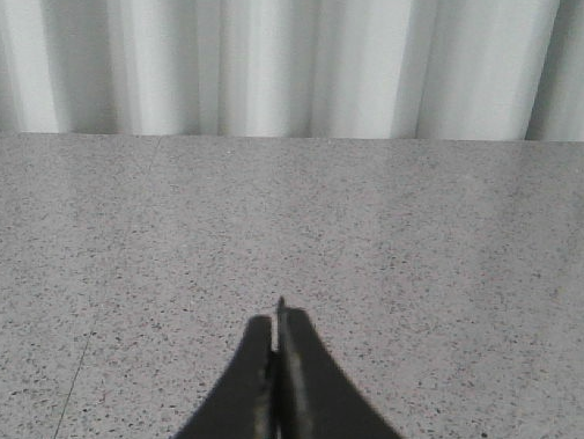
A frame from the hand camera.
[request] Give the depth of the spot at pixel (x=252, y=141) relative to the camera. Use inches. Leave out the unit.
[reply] 26.2
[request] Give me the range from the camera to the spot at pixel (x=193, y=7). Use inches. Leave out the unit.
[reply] 24.0
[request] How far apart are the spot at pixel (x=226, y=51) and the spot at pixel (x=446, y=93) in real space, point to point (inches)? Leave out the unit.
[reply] 10.7
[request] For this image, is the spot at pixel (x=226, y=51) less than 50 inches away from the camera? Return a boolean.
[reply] True
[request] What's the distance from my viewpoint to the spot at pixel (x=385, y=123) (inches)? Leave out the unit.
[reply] 27.1
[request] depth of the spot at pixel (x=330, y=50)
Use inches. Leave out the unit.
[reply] 26.0
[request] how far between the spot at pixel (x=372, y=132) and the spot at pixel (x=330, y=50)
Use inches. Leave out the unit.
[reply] 4.4
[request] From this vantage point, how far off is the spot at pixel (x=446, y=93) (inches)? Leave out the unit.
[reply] 27.6
